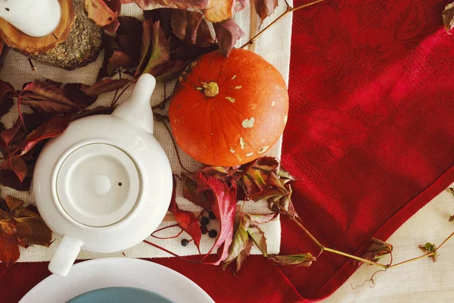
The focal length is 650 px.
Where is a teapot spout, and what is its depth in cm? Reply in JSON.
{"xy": [139, 104], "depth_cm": 71.6}
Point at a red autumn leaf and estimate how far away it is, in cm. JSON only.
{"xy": [220, 212], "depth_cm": 77.2}
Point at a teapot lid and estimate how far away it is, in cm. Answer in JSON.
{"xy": [97, 185], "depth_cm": 67.7}
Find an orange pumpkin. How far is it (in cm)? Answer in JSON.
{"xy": [228, 108], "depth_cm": 73.0}
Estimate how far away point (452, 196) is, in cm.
89.9
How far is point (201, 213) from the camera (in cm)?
82.4
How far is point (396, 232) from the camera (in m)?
0.895
